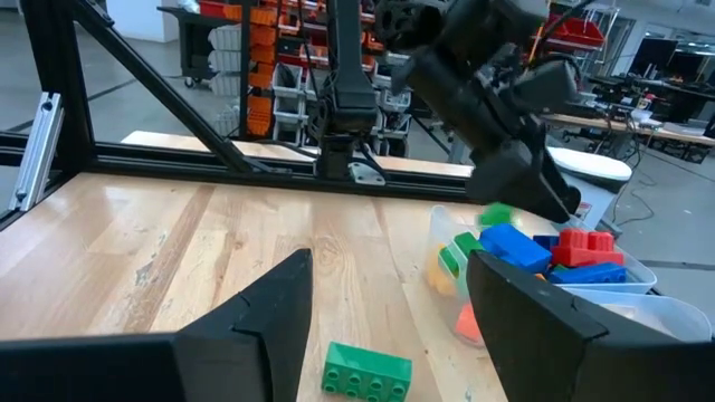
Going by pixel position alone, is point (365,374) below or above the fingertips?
In the picture, point (365,374) is below the fingertips.
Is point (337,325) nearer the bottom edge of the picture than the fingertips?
Yes.
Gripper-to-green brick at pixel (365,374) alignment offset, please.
Roughly 0.7 cm to the left and 15.3 cm down.
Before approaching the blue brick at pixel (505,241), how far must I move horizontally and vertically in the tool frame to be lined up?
In the gripper's own frame, pointing the fingers straight at the blue brick at pixel (505,241) calls for a shift of 12.4 cm to the right and 9.6 cm down.
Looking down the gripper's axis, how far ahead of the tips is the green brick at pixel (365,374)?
10.5 cm or so.
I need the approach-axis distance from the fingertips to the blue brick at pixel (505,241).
Looks like 20.6 cm.
